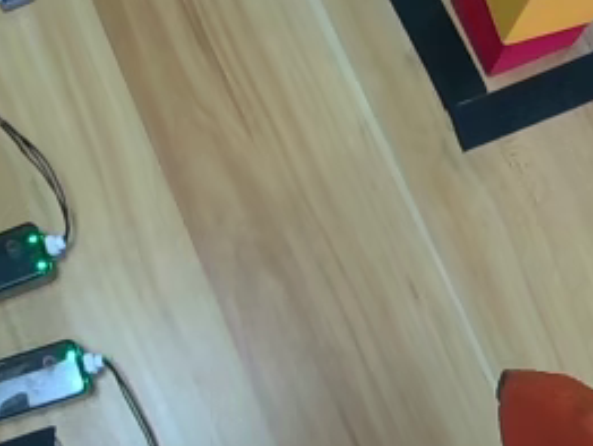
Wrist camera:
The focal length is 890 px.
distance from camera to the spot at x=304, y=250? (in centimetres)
37.4cm

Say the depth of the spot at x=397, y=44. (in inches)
15.7in

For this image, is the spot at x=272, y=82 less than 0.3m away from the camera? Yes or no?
no

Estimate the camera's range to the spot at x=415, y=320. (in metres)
0.367m

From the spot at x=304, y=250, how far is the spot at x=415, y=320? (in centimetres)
5.4cm

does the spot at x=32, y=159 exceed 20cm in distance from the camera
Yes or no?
yes

